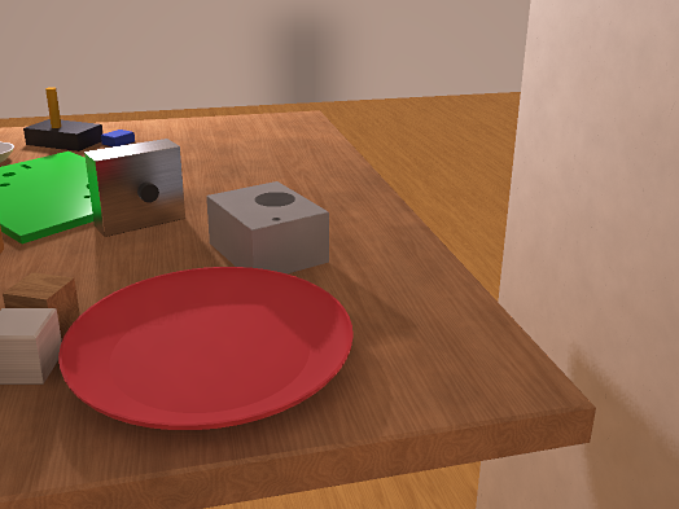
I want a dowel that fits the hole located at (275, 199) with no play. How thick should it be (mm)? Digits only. 36
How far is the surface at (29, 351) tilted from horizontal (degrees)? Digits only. 90
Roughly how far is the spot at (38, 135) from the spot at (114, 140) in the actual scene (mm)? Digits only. 101
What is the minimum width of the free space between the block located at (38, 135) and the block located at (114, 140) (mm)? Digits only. 9
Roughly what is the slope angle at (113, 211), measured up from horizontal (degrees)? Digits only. 90
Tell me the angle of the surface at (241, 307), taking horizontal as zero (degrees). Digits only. 1
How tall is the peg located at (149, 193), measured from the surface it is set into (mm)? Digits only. 8
